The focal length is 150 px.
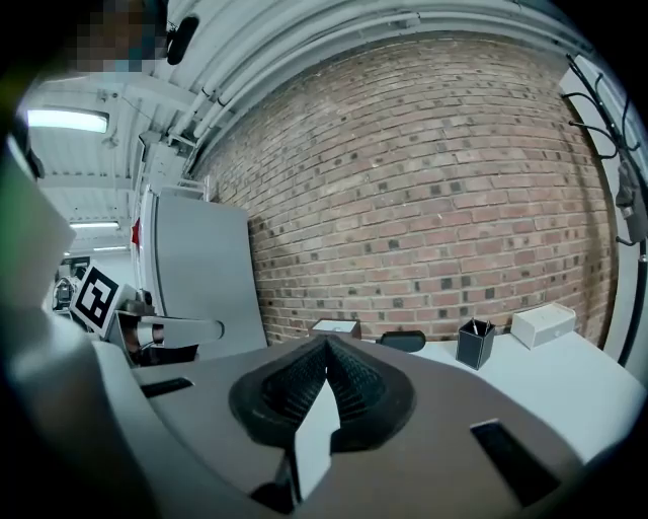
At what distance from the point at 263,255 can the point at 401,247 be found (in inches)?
29.30

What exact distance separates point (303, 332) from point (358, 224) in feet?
2.08

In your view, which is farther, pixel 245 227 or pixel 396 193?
pixel 245 227

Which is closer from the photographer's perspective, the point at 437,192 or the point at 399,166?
the point at 437,192

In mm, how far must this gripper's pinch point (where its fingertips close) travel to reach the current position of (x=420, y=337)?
531

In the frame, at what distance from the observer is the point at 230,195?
1.02m

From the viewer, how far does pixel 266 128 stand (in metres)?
0.82

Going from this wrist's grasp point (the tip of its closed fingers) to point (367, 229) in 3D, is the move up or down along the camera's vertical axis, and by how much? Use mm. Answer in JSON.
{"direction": "up", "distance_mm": 175}

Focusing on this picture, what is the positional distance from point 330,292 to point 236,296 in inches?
19.21

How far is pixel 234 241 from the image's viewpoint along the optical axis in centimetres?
74.1

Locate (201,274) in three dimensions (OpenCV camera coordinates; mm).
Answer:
(-561, 65, 567)

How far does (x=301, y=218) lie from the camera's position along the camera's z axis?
74.2 centimetres

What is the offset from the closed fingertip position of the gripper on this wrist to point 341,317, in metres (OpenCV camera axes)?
(0.071, 0.218, 0.577)

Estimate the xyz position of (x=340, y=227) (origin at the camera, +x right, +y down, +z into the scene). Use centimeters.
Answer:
(5.5, -13.9, 65.5)

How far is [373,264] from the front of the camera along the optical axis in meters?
0.61

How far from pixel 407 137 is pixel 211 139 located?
6.352 ft

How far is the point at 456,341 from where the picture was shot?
445 millimetres

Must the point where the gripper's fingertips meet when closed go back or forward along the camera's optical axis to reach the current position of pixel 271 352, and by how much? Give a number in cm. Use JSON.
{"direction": "back", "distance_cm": 2.6}

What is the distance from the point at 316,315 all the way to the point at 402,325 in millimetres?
406

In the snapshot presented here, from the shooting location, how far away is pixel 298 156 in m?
0.72

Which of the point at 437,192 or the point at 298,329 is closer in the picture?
the point at 437,192

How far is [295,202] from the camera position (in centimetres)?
75.1

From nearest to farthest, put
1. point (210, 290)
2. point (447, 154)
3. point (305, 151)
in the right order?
point (447, 154)
point (210, 290)
point (305, 151)

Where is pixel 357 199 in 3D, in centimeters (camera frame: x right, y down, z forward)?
(12.5, -25.3, 61.1)

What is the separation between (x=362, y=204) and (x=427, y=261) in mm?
339

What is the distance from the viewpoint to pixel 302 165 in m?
0.72

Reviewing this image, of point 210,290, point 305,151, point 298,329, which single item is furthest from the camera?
point 298,329
